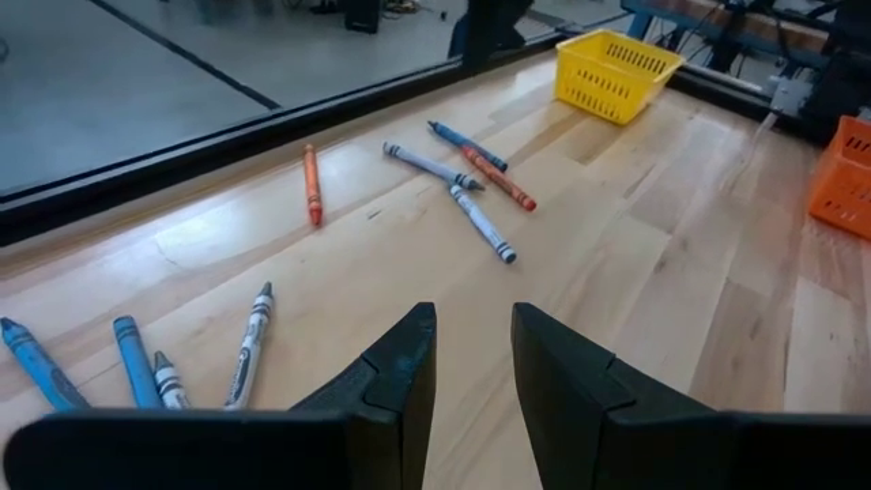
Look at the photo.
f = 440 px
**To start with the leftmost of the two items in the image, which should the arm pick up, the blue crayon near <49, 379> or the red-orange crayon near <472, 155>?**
The blue crayon

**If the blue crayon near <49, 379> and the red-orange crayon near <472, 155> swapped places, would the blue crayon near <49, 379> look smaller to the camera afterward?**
Yes

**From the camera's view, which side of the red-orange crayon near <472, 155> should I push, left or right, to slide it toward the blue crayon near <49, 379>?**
Right

